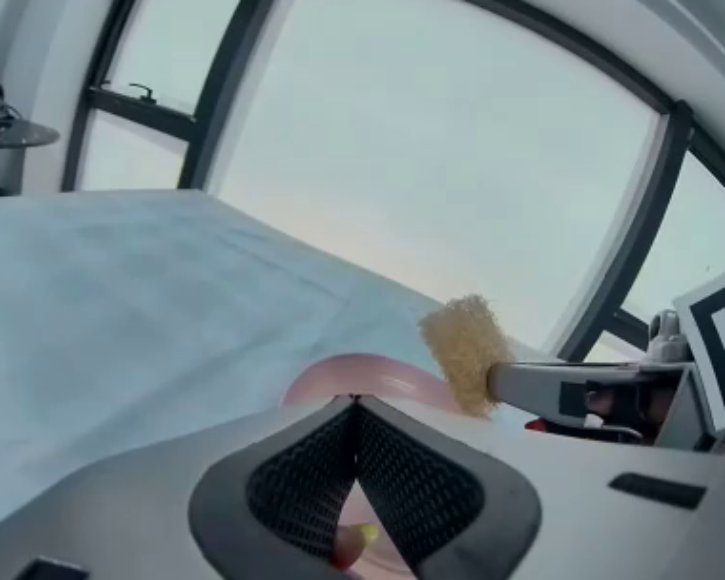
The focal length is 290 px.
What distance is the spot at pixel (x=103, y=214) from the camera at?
38.8 cm
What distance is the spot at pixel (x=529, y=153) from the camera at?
84.8 cm
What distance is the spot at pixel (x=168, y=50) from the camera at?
87.1 cm
